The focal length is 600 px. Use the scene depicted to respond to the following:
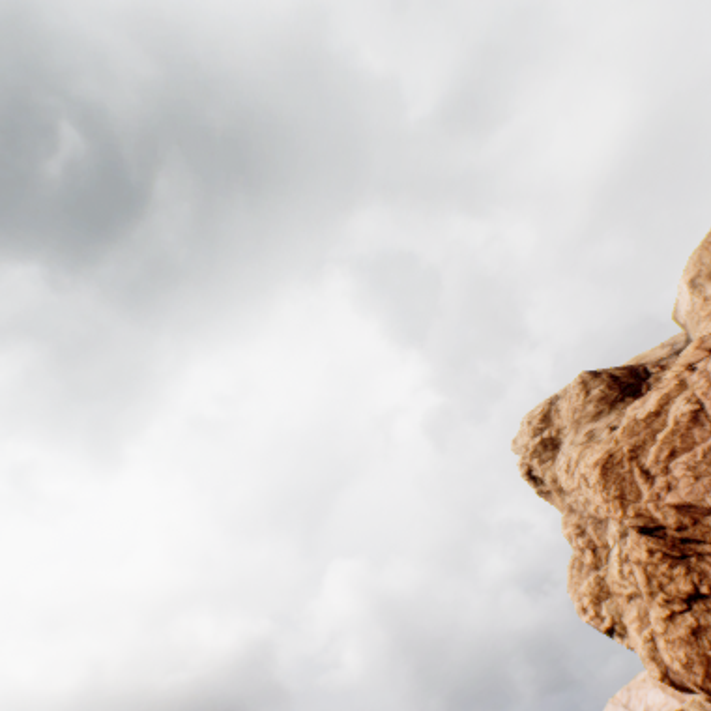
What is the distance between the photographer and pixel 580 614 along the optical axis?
98.2 ft

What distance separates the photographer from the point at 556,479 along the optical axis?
3763 cm

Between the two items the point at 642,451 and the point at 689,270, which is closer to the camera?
the point at 642,451

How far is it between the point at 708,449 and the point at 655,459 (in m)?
1.86

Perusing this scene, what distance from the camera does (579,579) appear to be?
3041 centimetres

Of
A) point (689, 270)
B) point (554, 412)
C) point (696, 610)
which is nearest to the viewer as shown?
point (696, 610)

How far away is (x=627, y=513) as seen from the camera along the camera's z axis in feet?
79.8

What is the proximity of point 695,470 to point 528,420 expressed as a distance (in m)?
17.9

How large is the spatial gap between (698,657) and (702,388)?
1033 cm

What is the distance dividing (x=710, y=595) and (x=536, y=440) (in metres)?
17.3

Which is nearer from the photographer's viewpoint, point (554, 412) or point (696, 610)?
point (696, 610)

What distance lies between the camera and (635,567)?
81.8ft

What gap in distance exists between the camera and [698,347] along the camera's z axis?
3027 cm

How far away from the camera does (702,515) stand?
22.3 m

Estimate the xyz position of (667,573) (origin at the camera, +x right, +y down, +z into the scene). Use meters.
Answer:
(12.72, 8.74, 23.75)

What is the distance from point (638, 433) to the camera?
82.4ft

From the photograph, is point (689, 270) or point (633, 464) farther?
point (689, 270)

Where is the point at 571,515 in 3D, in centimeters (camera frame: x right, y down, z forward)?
(1218, 878, 3219)

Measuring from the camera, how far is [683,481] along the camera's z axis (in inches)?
904

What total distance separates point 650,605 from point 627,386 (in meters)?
15.5

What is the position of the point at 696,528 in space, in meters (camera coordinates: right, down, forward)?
(13.04, 6.56, 22.49)

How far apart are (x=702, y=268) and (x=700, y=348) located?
645cm

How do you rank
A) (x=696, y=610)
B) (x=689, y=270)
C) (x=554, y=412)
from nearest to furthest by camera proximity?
(x=696, y=610) < (x=689, y=270) < (x=554, y=412)
